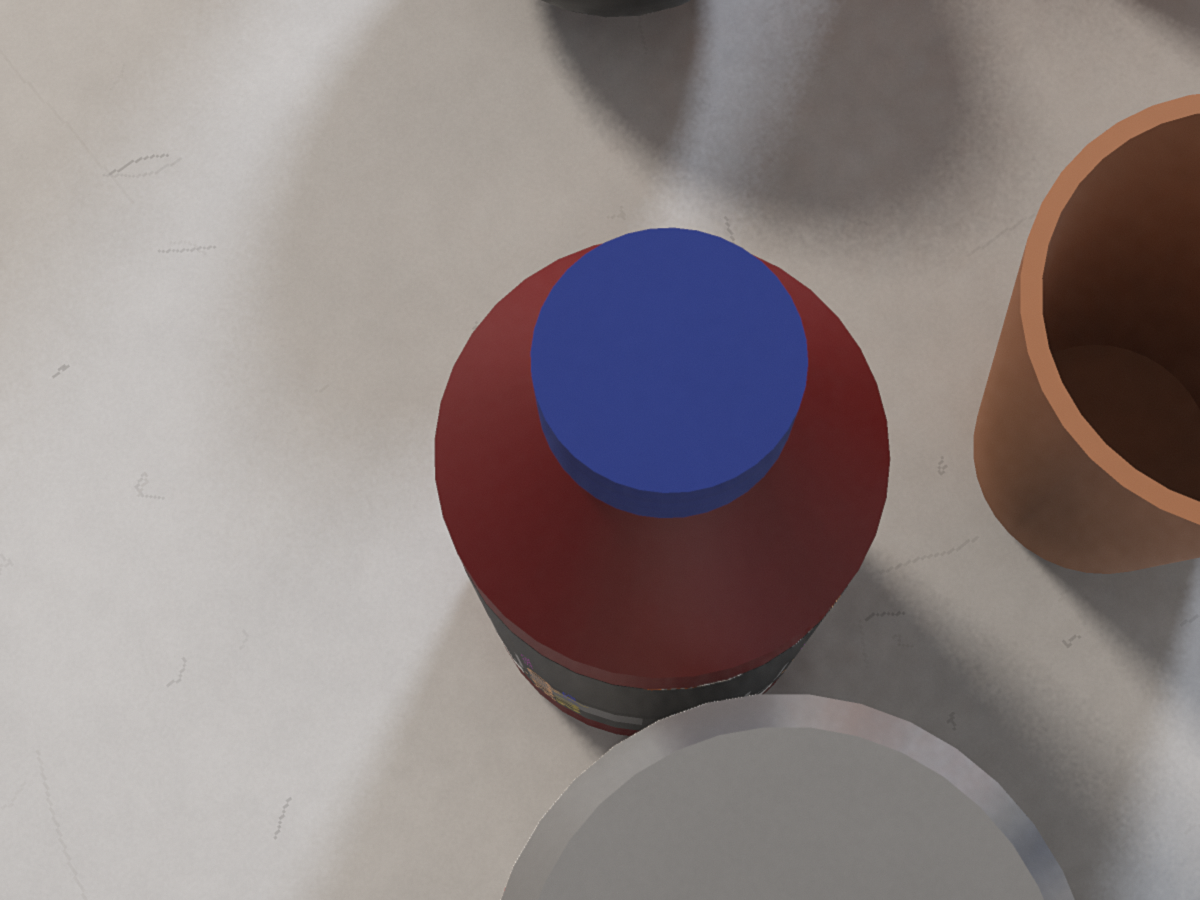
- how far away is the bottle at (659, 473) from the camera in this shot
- roughly 183 mm
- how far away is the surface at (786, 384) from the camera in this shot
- roughly 185 mm
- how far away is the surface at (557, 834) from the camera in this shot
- roughly 187 mm
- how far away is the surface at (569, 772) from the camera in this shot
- roughly 307 mm
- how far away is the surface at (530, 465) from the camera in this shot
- roughly 206 mm
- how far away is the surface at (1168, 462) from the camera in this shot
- roughly 315 mm
